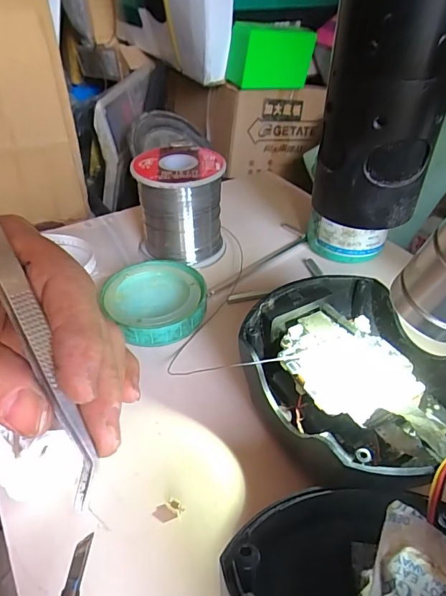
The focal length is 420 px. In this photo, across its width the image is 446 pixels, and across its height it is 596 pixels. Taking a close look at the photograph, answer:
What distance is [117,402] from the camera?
0.493 ft

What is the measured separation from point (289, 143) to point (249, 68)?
0.583ft

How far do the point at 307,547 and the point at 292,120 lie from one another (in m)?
0.855

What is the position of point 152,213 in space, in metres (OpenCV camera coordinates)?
(-0.048, -0.057, 0.287)

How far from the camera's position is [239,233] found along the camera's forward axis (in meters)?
0.343

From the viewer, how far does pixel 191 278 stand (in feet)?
0.911

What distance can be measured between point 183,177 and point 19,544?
211 millimetres

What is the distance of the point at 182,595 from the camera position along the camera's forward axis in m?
0.157

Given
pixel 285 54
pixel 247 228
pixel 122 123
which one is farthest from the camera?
pixel 122 123

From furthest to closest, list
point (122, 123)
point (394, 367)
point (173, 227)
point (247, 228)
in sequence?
point (122, 123)
point (247, 228)
point (173, 227)
point (394, 367)

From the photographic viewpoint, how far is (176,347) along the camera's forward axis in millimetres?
252

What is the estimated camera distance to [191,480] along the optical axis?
19.0 centimetres

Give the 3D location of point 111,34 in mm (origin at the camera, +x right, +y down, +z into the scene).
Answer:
(-292, -688, 1111)

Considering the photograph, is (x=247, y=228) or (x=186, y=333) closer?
(x=186, y=333)

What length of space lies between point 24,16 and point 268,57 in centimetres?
39.8

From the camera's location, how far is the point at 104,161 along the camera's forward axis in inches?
33.16

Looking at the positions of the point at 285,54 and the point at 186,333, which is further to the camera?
the point at 285,54

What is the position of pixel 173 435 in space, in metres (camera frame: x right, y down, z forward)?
(-0.024, 0.067, 0.207)

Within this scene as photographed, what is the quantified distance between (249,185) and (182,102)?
572 mm

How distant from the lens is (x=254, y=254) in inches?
12.72

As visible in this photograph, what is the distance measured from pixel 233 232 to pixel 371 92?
0.807 feet

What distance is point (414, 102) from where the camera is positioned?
0.098 metres

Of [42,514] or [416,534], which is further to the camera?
[42,514]
